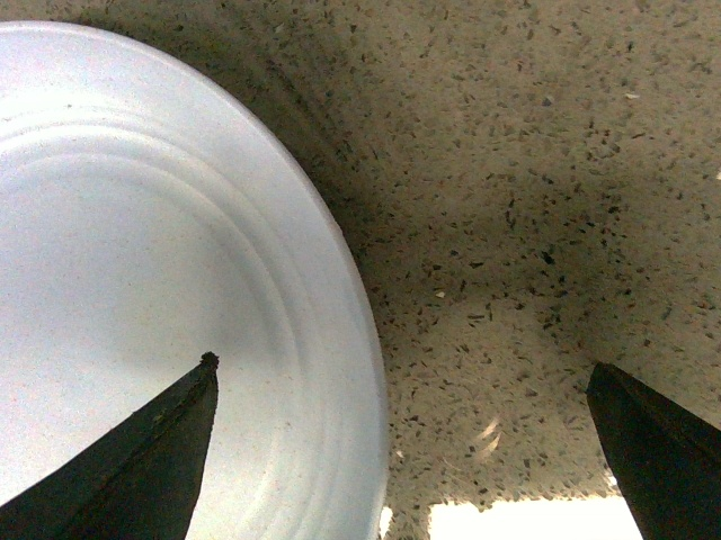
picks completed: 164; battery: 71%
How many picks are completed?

164 picks

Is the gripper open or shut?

Open, with its fingers apart.

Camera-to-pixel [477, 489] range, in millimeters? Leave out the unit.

123

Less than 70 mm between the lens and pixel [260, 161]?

No.

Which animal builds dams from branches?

The beaver

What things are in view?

A pale plate on a speckled brown-grey surface, with two dark gripper fingers at the bottom edge.

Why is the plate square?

It isn't; its edge is round.

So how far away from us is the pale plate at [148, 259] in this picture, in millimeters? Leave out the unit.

133

